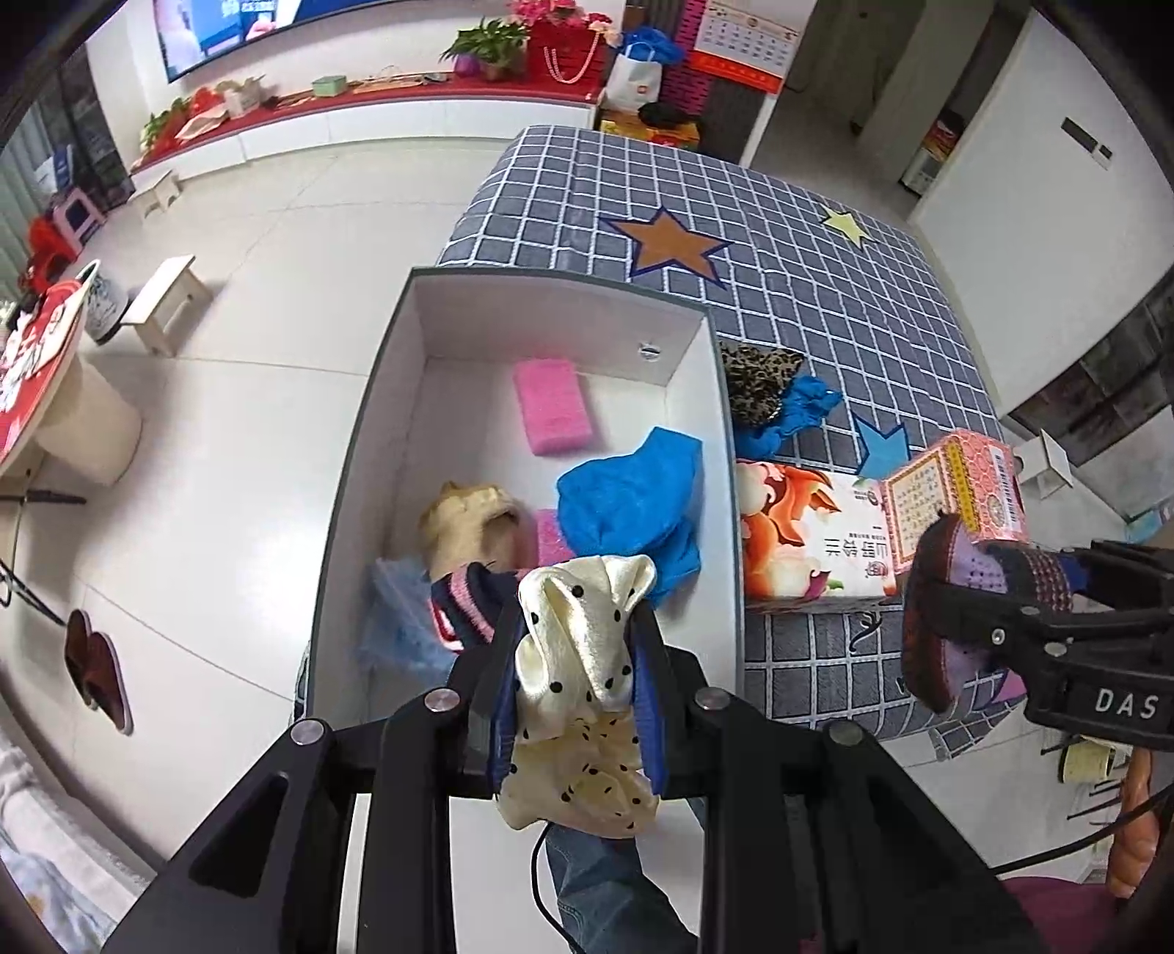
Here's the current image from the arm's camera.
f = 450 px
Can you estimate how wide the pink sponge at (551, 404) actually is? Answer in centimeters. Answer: 4.7 centimeters
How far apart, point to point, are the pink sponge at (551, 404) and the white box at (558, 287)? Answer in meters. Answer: 0.084 meters
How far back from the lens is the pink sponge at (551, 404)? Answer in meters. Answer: 0.315 meters
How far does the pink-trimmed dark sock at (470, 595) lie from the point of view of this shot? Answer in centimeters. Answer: 19.9 centimeters
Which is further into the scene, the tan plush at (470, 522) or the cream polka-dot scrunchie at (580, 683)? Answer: the tan plush
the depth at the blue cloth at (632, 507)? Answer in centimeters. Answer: 25.5 centimeters
